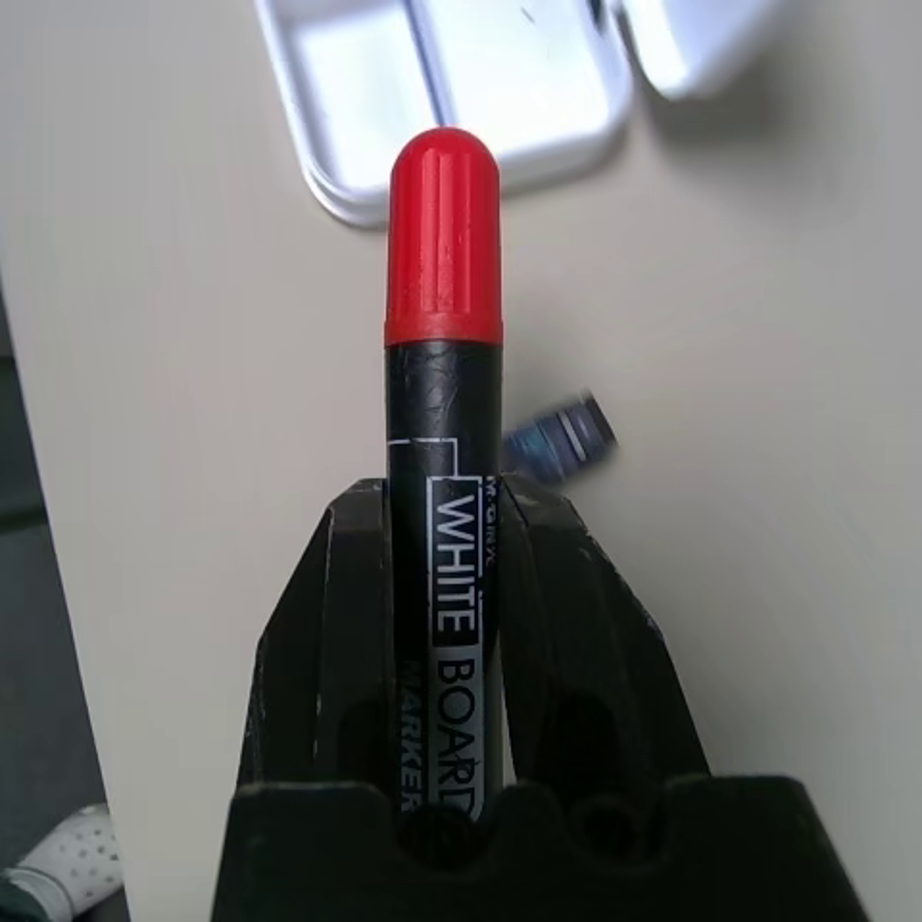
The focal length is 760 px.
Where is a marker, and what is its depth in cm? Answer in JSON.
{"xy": [442, 308], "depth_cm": 10.8}
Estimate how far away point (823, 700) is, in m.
0.195
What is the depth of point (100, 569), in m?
0.208
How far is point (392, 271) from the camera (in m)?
0.112
